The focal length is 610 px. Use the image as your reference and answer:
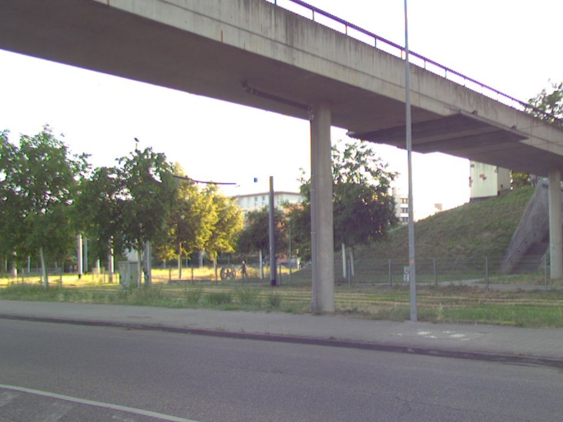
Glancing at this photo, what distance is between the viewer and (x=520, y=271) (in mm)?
37124

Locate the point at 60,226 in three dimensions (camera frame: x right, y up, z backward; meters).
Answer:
(-10.24, -0.77, -29.41)

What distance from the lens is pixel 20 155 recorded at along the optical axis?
29853 mm

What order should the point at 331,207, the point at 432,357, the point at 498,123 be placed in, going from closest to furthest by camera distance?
the point at 432,357 < the point at 331,207 < the point at 498,123

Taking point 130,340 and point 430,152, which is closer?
point 130,340

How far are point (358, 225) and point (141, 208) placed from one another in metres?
16.2

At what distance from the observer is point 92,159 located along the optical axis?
32.1m

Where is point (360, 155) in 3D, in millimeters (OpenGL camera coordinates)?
(4417, 2982, -33454)

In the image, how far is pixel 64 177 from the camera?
2867 cm

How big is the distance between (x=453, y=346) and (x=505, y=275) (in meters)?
22.0

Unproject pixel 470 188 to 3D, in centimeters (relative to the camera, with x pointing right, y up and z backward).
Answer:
(1484, 172, -4645)

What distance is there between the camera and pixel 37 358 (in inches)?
405

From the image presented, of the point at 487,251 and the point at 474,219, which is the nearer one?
the point at 487,251

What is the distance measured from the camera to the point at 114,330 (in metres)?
15.4

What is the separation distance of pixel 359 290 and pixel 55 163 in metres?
15.2

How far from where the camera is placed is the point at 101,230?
952 inches

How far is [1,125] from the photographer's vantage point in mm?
29764

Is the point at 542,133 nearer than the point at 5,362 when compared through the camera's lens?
No

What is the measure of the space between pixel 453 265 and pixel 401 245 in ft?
20.1

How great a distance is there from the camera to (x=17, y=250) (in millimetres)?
30662

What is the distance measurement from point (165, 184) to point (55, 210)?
6635 mm

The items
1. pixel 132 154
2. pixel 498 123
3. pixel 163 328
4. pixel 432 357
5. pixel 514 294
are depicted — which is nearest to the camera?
pixel 432 357

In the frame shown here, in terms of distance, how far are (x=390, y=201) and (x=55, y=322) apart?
1963 centimetres
